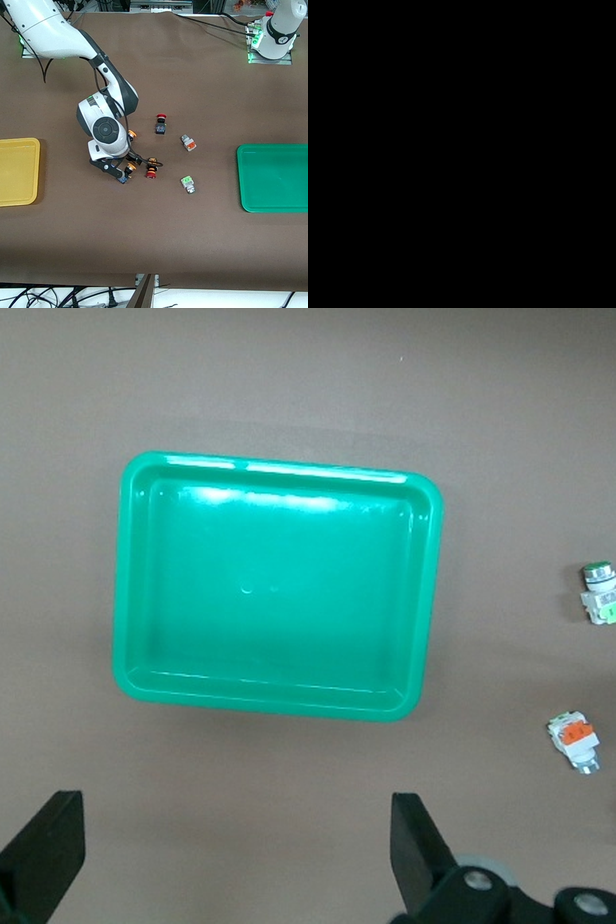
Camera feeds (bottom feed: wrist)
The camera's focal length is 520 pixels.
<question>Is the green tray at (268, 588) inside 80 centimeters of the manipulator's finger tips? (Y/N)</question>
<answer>Y</answer>
